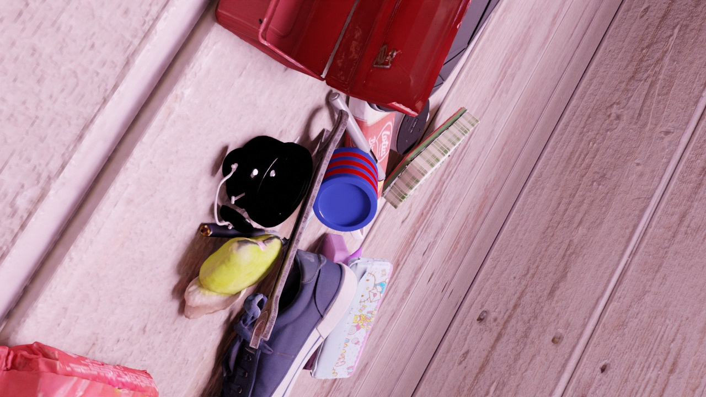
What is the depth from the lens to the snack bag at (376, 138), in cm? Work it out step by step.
Edges: (395, 111), (384, 171)
Physical size parallel to the image plane ≈ 8.3 cm
Size in the image = sqrt((395 - 384)^2 + (171 - 111)^2) = 61 px
Focal length ≈ 510 px
Depth = focal length * physical size / size in the image = 510 * 8.3 / 61 = 69.4 cm
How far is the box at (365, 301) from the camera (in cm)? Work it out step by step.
Edges: (339, 234), (318, 379)
Physical size parallel to the image plane ≈ 21.7 cm
Size in the image = sqrt((339 - 318)^2 + (379 - 234)^2) = 147 px
Depth = focal length * physical size / size in the image = 510 * 21.7 / 147 = 75.3 cm
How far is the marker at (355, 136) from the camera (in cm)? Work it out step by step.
Edges: (331, 92), (383, 180)
Physical size parallel to the image plane ≈ 12.6 cm
Size in the image = sqrt((383 - 331)^2 + (180 - 92)^2) = 102 px
Depth = focal length * physical size / size in the image = 510 * 12.6 / 102 = 63.0 cm
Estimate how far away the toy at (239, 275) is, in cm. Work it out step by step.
Edges: (184, 315), (279, 236)
Physical size parallel to the image plane ≈ 12.6 cm
Size in the image = sqrt((279 - 184)^2 + (315 - 236)^2) = 124 px
Depth = focal length * physical size / size in the image = 510 * 12.6 / 124 = 51.8 cm
